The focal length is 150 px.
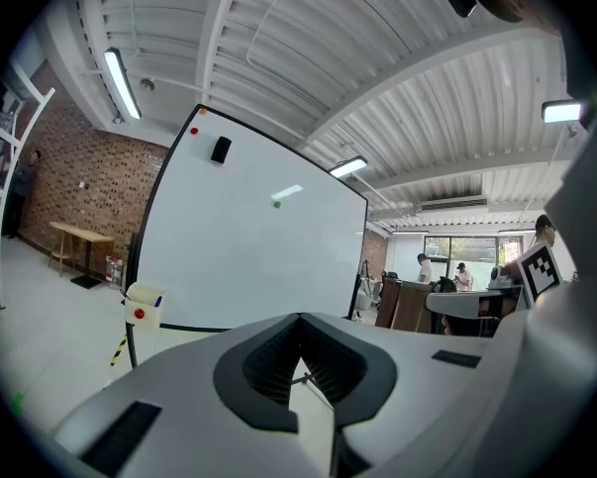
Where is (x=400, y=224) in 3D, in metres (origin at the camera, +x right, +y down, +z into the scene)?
(3.738, -0.545, 4.811)

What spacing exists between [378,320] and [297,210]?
2.31 m

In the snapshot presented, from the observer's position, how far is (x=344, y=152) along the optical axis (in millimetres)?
2287

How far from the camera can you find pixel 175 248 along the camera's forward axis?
450 mm

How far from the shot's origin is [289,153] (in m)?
0.70

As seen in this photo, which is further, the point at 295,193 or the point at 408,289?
the point at 408,289

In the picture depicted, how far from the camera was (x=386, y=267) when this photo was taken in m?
4.92

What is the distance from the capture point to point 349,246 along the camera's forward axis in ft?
3.19

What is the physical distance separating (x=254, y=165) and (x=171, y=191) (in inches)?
13.77

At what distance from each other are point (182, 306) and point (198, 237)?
0.888 ft

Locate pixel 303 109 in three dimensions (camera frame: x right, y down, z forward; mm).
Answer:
(52, -1683, 1572)

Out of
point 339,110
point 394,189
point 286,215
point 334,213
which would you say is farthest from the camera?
point 394,189

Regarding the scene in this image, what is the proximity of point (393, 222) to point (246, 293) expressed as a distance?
552.8 cm

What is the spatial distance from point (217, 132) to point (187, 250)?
49.4 cm

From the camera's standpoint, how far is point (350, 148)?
214.1cm

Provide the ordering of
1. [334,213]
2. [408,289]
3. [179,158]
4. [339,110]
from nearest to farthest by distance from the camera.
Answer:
1. [179,158]
2. [334,213]
3. [339,110]
4. [408,289]

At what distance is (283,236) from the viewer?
694 millimetres

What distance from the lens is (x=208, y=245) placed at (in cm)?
51.5

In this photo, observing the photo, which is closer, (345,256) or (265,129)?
(345,256)

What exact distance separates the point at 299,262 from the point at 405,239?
18.710ft

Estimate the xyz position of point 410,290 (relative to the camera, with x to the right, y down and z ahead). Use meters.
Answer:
(1.590, 0.742, 1.762)

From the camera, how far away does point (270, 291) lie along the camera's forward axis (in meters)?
0.66

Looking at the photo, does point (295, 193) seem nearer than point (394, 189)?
Yes
